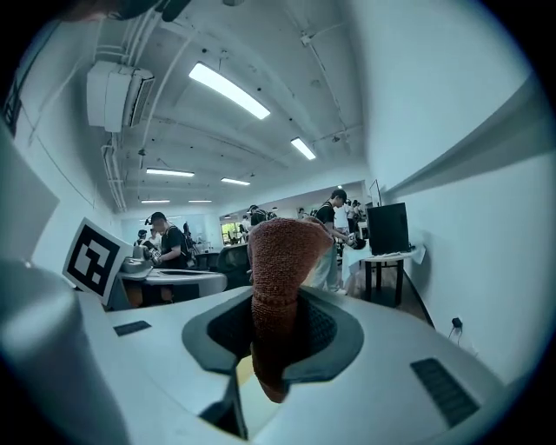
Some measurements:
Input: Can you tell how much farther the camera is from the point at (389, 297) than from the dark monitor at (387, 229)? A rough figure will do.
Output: 0.2 m
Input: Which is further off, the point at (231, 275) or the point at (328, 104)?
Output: The point at (328, 104)
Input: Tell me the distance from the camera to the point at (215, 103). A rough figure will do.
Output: 1.8 m
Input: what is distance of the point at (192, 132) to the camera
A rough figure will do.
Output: 2.5 m
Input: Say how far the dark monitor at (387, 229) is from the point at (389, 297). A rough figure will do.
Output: 1.1 m
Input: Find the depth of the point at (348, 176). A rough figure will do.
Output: 4.1 m
